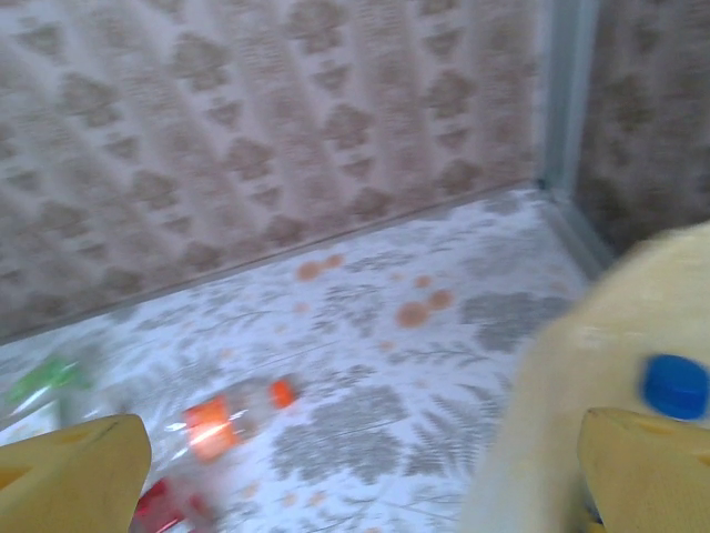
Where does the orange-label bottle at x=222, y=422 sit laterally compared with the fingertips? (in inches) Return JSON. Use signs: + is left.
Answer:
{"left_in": 5.6}
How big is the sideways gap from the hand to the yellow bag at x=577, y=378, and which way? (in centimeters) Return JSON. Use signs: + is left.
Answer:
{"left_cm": -8.3}
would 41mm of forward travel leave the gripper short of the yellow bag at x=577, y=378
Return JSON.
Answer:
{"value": true}
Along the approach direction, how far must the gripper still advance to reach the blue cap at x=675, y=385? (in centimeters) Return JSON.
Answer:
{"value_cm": 9.1}
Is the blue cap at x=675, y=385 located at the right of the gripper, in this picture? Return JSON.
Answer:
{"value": true}
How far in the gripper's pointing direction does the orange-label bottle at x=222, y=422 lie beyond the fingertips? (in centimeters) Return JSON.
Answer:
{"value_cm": 27.5}
